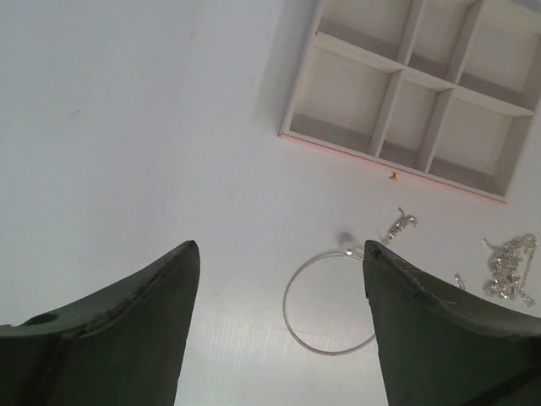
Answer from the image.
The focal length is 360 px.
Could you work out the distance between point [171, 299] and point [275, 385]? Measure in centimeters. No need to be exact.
around 30 centimetres
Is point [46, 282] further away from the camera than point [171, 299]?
yes
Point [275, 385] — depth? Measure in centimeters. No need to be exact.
around 36 centimetres
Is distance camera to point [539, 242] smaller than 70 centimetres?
yes
